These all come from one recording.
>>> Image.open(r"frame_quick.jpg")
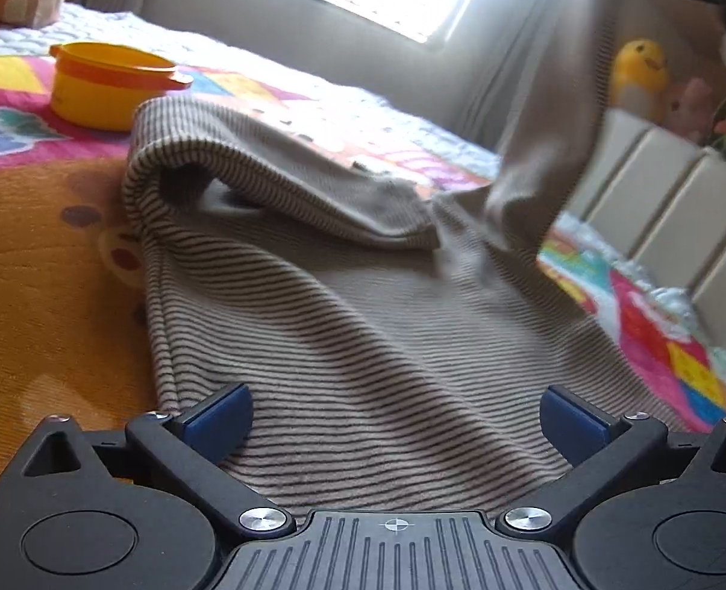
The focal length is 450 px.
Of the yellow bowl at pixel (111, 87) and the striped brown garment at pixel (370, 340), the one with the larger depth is the yellow bowl.
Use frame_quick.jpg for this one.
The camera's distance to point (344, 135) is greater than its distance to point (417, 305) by 0.35 meters.
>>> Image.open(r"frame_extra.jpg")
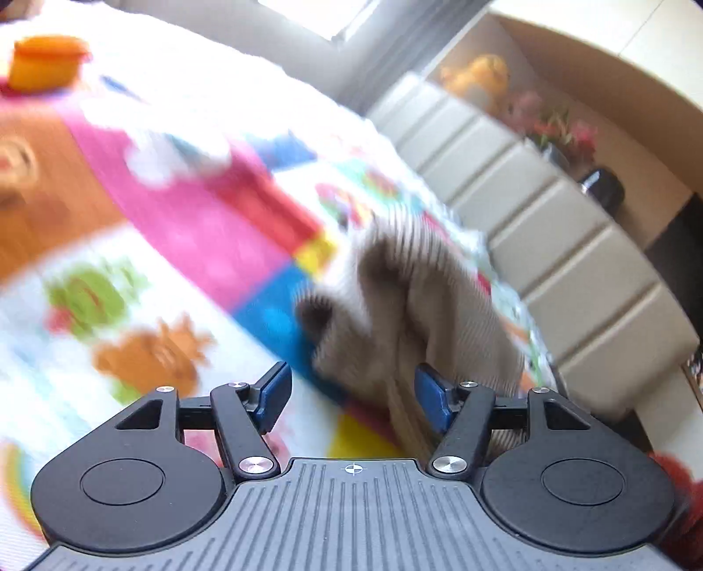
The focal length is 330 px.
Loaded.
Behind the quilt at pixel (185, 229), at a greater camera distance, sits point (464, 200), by 0.67 meters.
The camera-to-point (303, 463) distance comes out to 0.06 meters.
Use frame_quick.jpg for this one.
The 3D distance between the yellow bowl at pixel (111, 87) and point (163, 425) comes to 0.32 meters.
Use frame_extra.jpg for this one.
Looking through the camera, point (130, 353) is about 0.13 meters away.
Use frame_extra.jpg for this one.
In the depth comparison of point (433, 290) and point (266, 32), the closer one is point (433, 290).
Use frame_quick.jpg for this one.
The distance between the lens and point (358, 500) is 0.13 meters.
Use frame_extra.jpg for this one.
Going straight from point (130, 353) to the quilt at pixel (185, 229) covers 0.11 meters.
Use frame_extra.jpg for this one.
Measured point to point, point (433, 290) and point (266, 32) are 2.11 meters apart.
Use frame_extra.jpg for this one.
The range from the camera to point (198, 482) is 0.05 meters.
